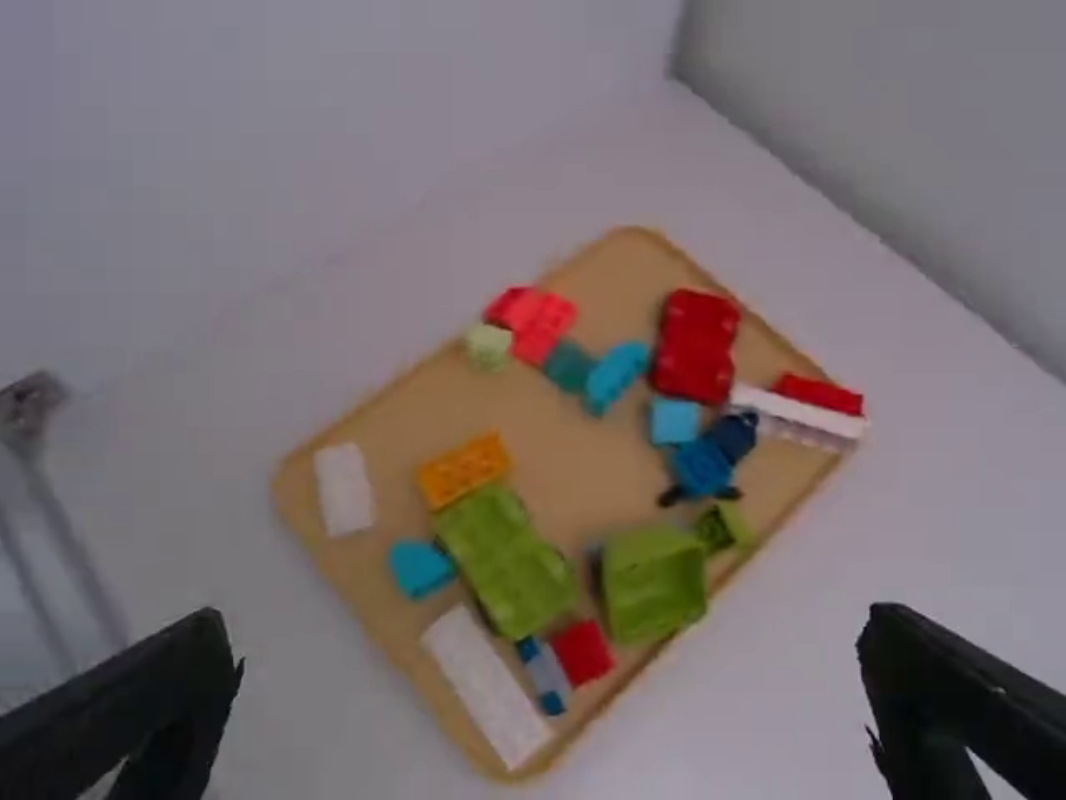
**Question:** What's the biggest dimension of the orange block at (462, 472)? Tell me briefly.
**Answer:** 2.5in, roughly.

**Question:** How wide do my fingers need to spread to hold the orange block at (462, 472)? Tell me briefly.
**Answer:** About 1.2in.

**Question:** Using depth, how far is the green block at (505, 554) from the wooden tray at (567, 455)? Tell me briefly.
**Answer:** approx 3.7in

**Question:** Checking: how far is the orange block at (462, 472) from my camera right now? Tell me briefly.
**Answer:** Approximately 17.5in.

